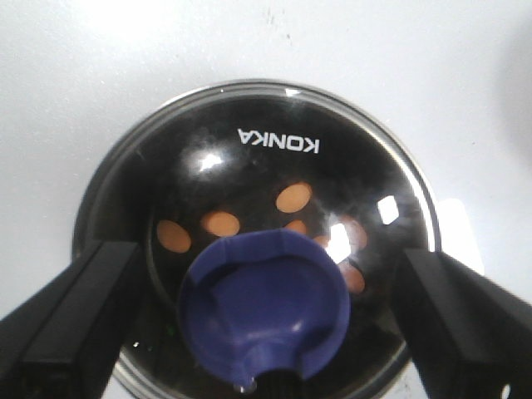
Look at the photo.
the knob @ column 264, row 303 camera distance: 14.7 cm.
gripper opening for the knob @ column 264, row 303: 6.1 cm.
